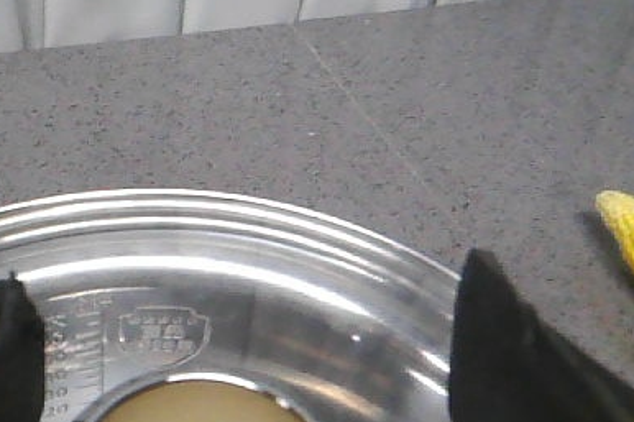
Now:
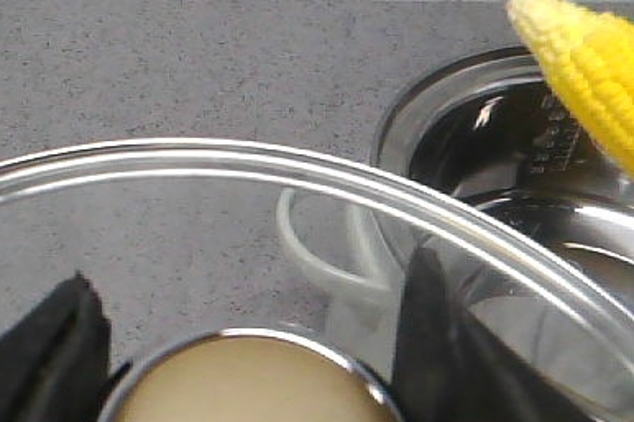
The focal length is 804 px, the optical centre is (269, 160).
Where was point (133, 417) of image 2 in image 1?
moved
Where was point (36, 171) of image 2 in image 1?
moved
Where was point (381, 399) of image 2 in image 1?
moved
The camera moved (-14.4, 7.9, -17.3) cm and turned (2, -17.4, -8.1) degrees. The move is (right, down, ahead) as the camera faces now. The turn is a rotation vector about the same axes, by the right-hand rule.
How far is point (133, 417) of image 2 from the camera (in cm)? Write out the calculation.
Same point in image 1: it moved, so can't triangulate
Estimated depth ~ 9.8 cm
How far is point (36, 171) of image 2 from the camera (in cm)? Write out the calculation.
Same point in image 1: it moved, so can't triangulate
Estimated depth ~ 19.5 cm
